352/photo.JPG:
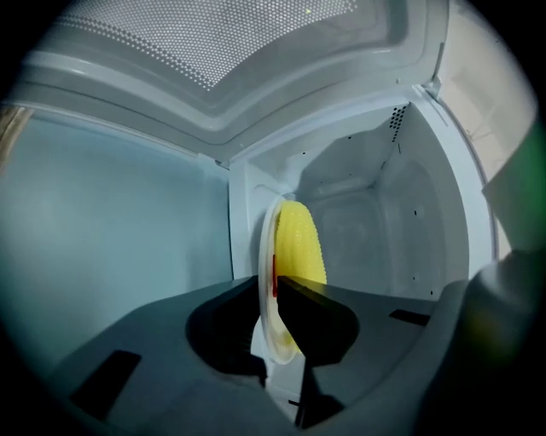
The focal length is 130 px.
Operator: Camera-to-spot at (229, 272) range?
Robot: 13.9 centimetres.
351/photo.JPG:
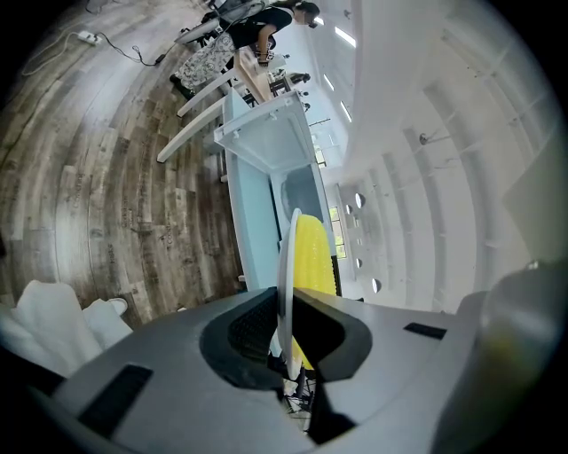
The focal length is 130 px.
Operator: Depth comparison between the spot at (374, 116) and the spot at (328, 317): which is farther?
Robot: The spot at (374, 116).
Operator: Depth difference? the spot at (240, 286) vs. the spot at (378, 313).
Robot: 130.1 centimetres.
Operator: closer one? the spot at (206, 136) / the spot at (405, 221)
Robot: The spot at (206, 136).
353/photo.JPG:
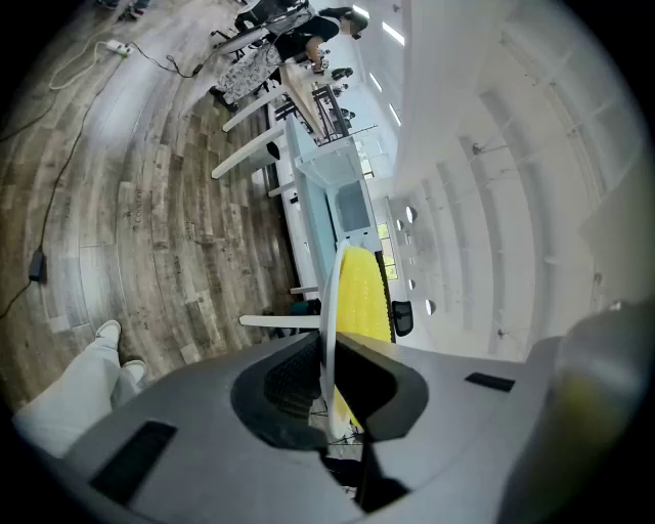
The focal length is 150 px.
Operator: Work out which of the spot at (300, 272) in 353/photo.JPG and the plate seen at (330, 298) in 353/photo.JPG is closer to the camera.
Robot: The plate seen at (330, 298) in 353/photo.JPG.
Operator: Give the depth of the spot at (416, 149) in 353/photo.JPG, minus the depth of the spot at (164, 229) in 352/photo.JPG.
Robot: 315.8 centimetres.
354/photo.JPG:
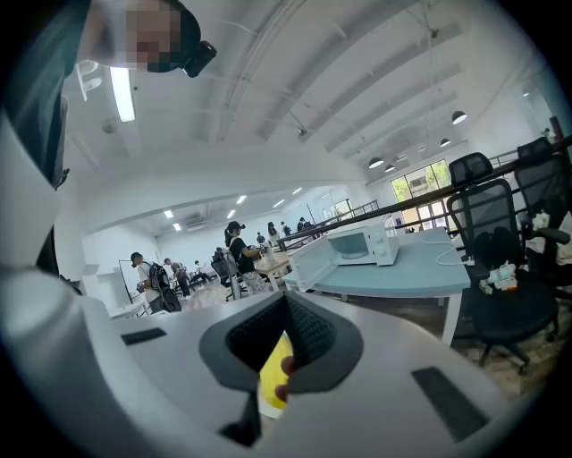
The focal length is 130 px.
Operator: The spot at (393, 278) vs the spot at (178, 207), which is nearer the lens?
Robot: The spot at (393, 278).
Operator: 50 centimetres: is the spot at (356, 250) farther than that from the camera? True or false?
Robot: True.
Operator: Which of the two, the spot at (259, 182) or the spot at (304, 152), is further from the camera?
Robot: The spot at (304, 152).
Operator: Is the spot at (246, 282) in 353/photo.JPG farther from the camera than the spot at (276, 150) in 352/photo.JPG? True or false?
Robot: True.
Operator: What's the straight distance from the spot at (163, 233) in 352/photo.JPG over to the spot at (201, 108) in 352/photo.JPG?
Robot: 10.7 centimetres.
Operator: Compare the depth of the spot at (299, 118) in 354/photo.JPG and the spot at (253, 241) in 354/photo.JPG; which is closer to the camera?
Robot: The spot at (299, 118) in 354/photo.JPG.
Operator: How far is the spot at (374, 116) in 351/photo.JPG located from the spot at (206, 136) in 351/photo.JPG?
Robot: 345.9 centimetres.
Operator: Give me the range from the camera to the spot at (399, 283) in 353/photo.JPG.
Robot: 687.7 centimetres.
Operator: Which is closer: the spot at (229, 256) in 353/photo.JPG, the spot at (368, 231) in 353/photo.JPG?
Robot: The spot at (368, 231) in 353/photo.JPG.
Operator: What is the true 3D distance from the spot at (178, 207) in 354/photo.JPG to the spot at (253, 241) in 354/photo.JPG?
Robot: 357.0 centimetres.
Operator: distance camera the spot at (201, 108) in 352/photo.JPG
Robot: 7.4 centimetres.
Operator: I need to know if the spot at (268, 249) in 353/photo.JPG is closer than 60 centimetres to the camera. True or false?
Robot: False.
